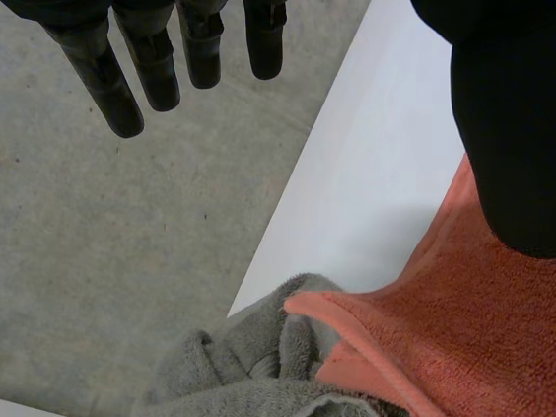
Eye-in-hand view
Tell me the distance from the viewpoint to pixel (259, 266). Use m.

Roughly 0.588 m

What distance separates pixel (12, 170) from the camera (m)?

Roughly 0.540 m

Say how far pixel (12, 170) is from pixel (53, 228). Use m.

Roughly 0.097 m

Is the gap between the camera and pixel (53, 228) smaller than 0.2 m?

No

Work out how far pixel (153, 267) is from the camera's viewpoint. Use m.

Roughly 0.600 m

